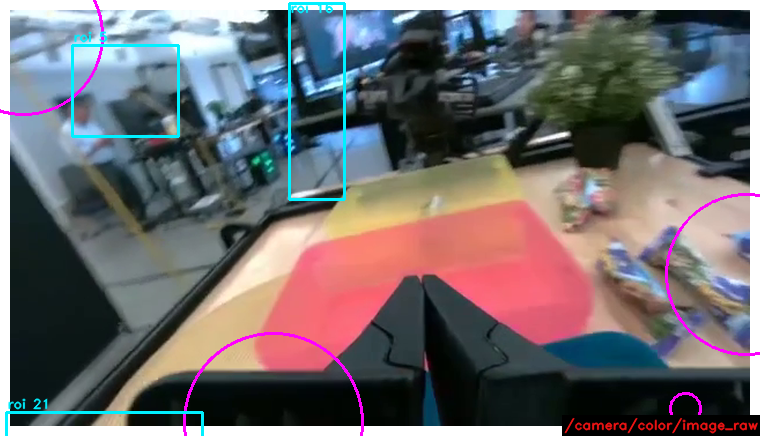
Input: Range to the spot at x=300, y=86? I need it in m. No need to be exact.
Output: About 1.31 m
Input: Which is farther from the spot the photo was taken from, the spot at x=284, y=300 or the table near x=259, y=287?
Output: The table near x=259, y=287
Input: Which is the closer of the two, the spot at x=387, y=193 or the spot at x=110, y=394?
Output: The spot at x=110, y=394
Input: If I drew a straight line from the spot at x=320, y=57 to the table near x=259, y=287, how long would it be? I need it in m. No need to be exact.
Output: About 0.94 m
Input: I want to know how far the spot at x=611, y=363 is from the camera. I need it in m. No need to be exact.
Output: About 0.22 m
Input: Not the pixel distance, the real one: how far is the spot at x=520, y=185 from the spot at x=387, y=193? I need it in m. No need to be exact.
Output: About 0.23 m
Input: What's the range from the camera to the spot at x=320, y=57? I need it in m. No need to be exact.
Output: About 1.24 m
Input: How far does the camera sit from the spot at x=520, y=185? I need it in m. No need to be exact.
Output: About 0.66 m
